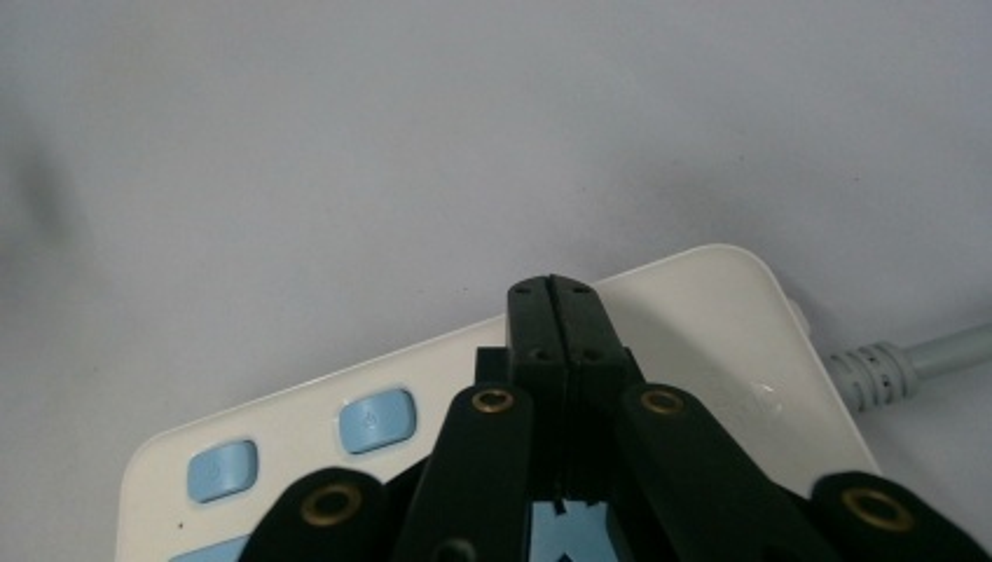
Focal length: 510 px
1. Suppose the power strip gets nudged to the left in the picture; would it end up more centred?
yes
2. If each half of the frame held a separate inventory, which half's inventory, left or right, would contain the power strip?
right
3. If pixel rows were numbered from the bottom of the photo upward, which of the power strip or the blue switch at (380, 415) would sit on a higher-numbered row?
the power strip
